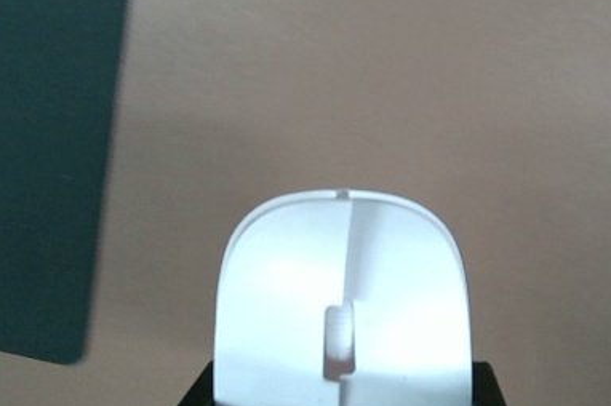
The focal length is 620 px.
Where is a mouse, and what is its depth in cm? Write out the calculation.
Location: (341, 386)
Endpoints: (215, 371), (471, 371)
Size in the image = 471 - 215 = 256 px
Real size ≈ 5.5 cm
Depth = focal length × real size / size in the image = 620 × 5.5 / 256 = 13.3 cm
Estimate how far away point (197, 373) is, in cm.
32.5
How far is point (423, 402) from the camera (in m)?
0.132
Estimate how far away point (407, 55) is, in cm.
29.1
